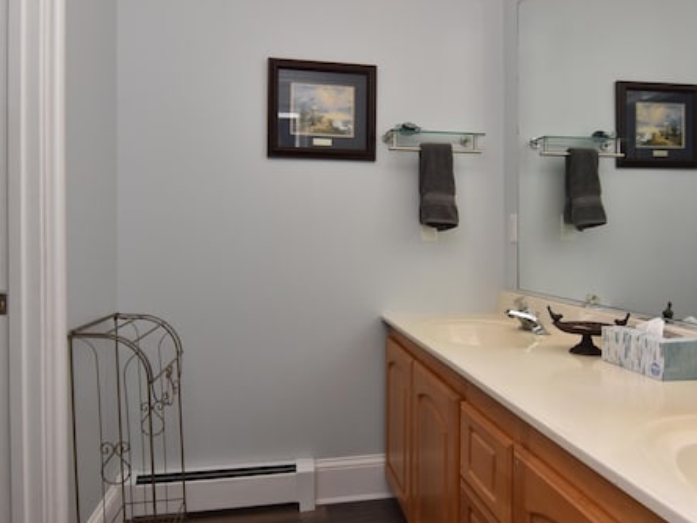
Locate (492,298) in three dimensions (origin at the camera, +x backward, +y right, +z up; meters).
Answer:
(-2.08, 0.65, -0.16)

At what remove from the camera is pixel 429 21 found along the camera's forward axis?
6.52 feet

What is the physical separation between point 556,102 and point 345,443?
165 cm

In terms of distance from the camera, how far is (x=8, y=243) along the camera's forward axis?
130cm

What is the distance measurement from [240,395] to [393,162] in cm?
117

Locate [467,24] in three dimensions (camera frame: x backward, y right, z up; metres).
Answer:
(-2.02, 0.53, 1.06)

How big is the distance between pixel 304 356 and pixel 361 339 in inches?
9.7

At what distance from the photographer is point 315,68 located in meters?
1.91

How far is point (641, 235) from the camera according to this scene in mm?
1419

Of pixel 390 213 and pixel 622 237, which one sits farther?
pixel 390 213

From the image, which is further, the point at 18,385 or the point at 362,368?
the point at 362,368

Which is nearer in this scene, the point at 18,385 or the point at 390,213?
the point at 18,385

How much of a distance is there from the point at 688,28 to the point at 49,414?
6.80 feet

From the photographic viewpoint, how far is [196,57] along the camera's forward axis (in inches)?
73.5

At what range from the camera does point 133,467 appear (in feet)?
6.27

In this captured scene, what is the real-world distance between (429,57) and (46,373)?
181 centimetres

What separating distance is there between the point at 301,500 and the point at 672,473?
1.59 metres

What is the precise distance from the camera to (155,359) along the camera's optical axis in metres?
1.90

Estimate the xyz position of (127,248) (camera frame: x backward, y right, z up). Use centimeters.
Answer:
(-186, -86, 5)

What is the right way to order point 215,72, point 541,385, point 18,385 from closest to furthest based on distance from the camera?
point 541,385 < point 18,385 < point 215,72

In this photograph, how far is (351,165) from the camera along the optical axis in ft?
6.44

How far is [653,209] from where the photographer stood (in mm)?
1380

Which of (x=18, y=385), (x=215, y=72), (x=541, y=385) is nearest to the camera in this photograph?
(x=541, y=385)
